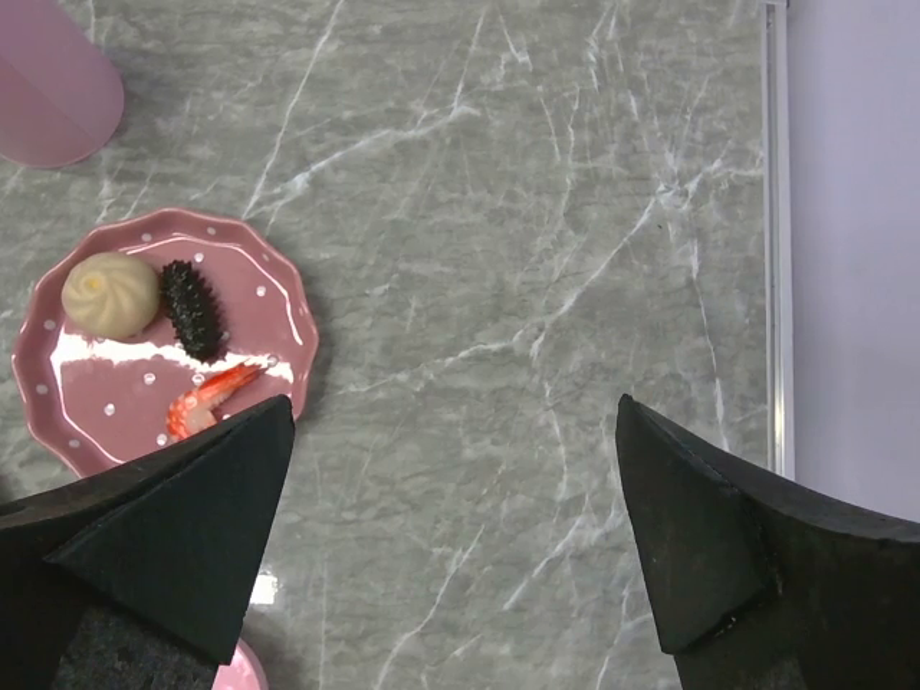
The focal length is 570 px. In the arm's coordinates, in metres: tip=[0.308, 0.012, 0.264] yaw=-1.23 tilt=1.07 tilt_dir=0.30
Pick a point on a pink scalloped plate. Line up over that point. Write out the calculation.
Pink scalloped plate: at (101, 381)
Spot straight below the gripper: (444, 436)
Offset right in the picture ≈ -0.235 m
Offset up in the picture ≈ 0.035 m
Picture right, in the arm's axes = (cos(yaw), sin(yaw)) = (cos(-1.23), sin(-1.23)) = (0.334, -0.942)
Picture up, in the arm's axes = (-sin(yaw), cos(yaw)) = (0.942, 0.334)
Move = offset right × picture right + offset up × picture up = -0.235 × (0.334, -0.942) + 0.035 × (0.942, 0.334) = (-0.046, 0.233) m
Target = tip + move = (0.308, 0.012) + (-0.046, 0.233) = (0.262, 0.245) m
Distance to move = √((-0.046)² + 0.233²) = 0.237 m
Lined up already (within 0.02 m)? 0.237 ≥ 0.02, so no
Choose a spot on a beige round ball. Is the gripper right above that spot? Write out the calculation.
Beige round ball: at (111, 293)
Spot straight below the gripper: (444, 436)
Offset right in the picture ≈ -0.216 m
Offset up in the picture ≈ 0.088 m
Picture right, in the arm's axes = (cos(yaw), sin(yaw)) = (cos(-1.23), sin(-1.23)) = (0.334, -0.942)
Picture up, in the arm's axes = (-sin(yaw), cos(yaw)) = (0.942, 0.334)
Move = offset right × picture right + offset up × picture up = -0.216 × (0.334, -0.942) + 0.088 × (0.942, 0.334) = (0.011, 0.233) m
Target = tip + move = (0.308, 0.012) + (0.011, 0.233) = (0.319, 0.245) m
Distance to move = √(0.011² + 0.233²) = 0.233 m
Lined up (within 0.02 m)? 0.233 ≥ 0.02, so no
